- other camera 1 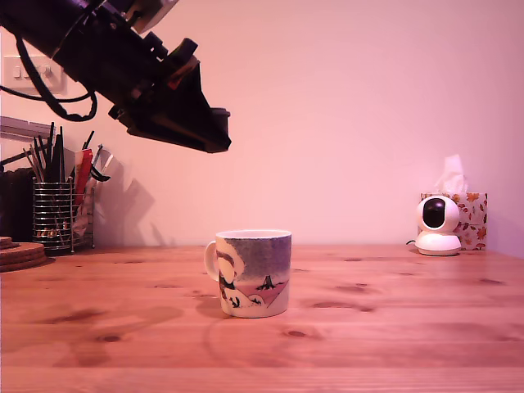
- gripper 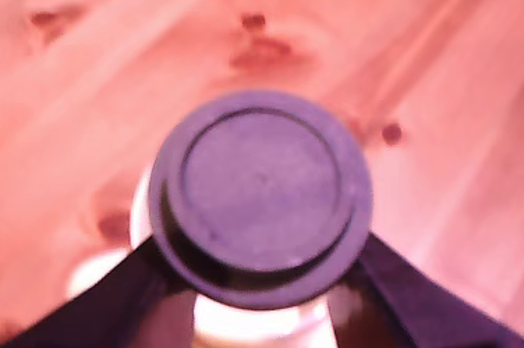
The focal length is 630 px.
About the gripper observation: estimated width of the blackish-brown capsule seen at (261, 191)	4 cm.
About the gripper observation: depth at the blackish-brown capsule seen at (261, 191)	10 cm.
